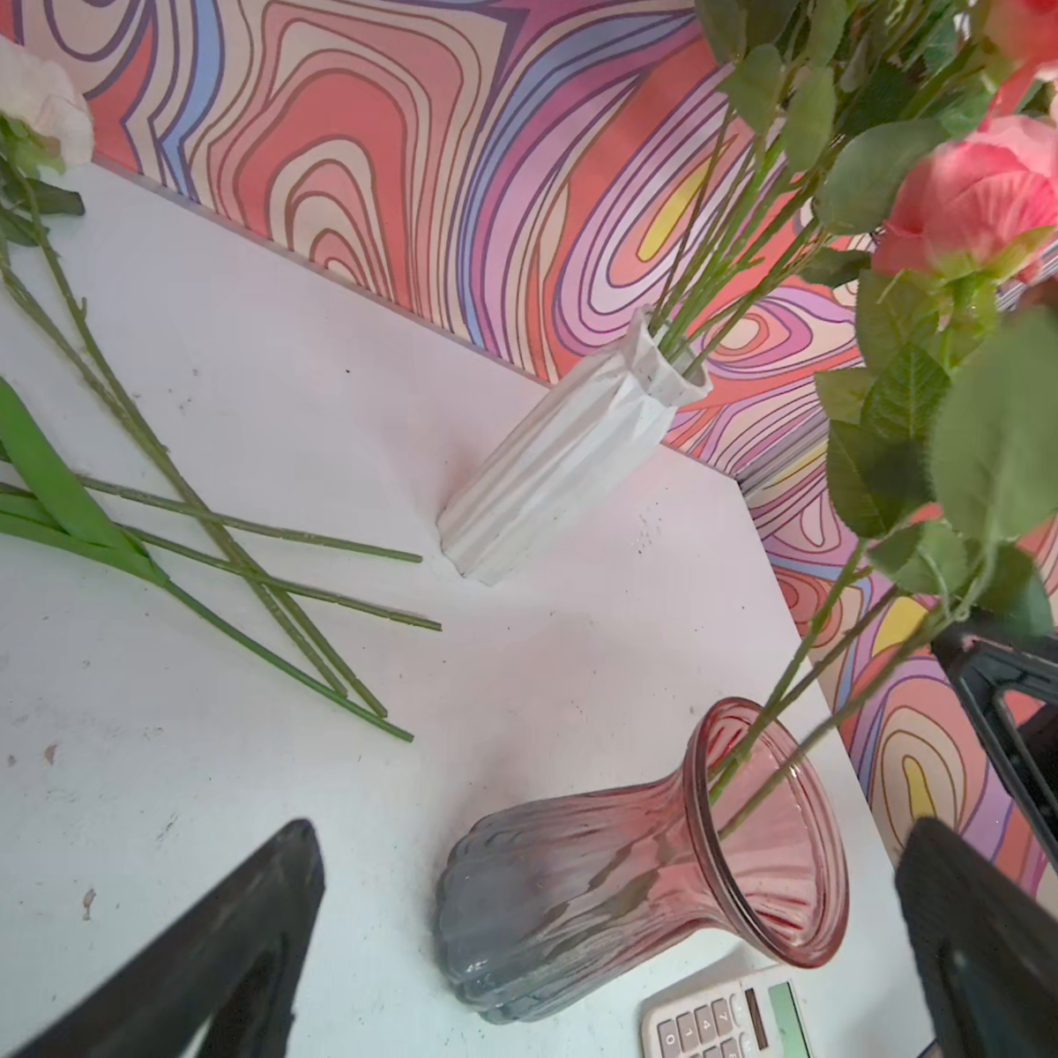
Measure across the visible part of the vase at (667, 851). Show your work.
True size: about 21.9 cm
Endpoints: (437, 895), (834, 820)
Size in the image = sqrt((834 - 437)^2 + (895 - 820)^2) = 404 px
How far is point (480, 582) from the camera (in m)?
0.495
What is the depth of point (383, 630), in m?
0.412
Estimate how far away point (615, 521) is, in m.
0.688
